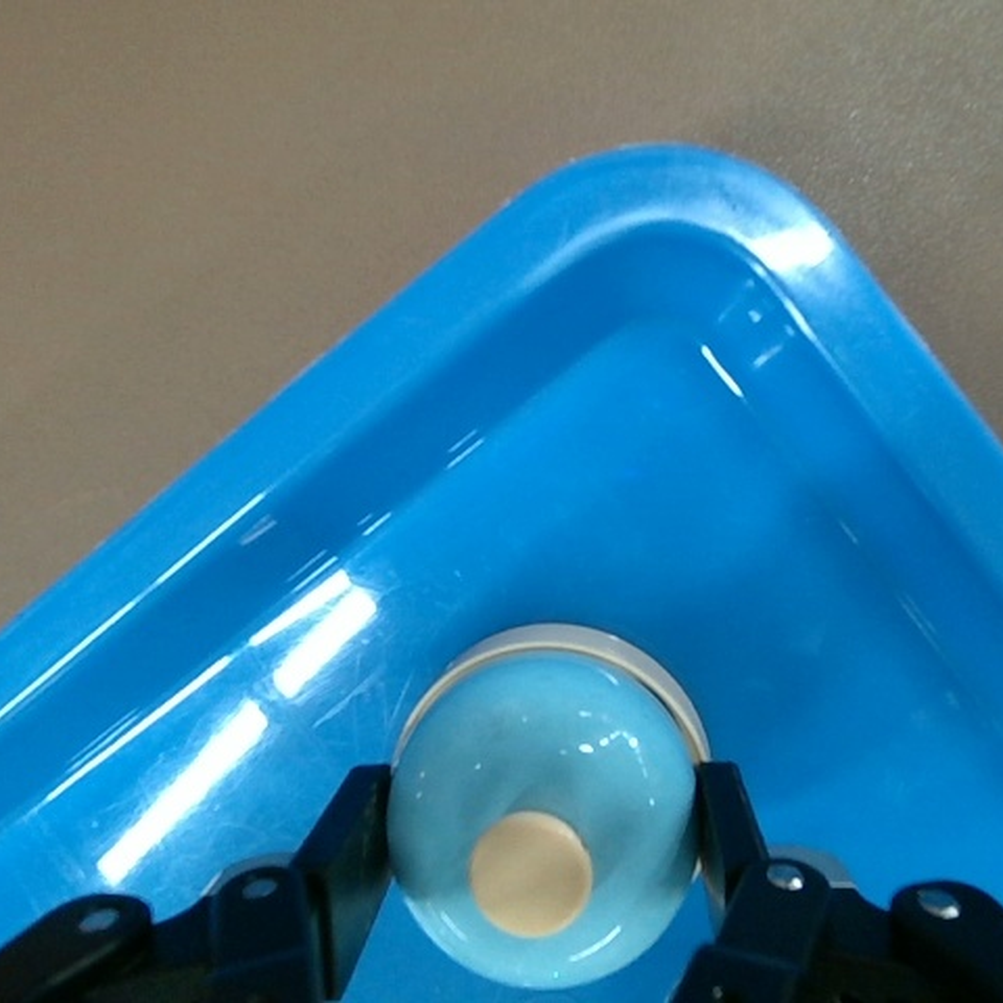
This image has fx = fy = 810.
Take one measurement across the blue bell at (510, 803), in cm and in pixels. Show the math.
Real size ≈ 5.1 cm
Edges: (394, 794), (692, 818)
Size in the image = sqrt((692 - 394)^2 + (818 - 794)^2) = 299 px
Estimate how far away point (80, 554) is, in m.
0.176
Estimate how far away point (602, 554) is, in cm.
16.3
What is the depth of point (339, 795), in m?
0.143
